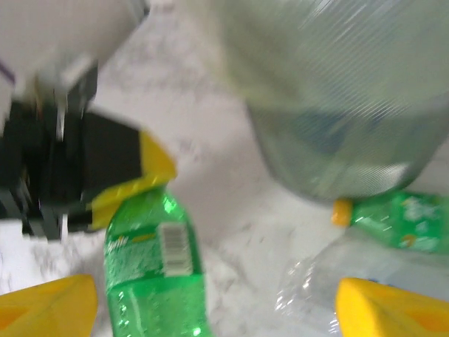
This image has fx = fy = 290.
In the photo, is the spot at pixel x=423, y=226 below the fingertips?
No.
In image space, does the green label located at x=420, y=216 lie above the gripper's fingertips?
Yes.
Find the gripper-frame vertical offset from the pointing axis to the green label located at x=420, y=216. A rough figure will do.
The gripper should go 3 inches down.
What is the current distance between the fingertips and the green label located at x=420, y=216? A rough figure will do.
10 inches.
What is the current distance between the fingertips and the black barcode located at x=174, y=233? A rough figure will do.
3 inches.
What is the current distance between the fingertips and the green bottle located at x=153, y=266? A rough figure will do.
3 inches.
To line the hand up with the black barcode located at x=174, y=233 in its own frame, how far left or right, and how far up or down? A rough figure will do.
1 inch left, then 1 inch down.
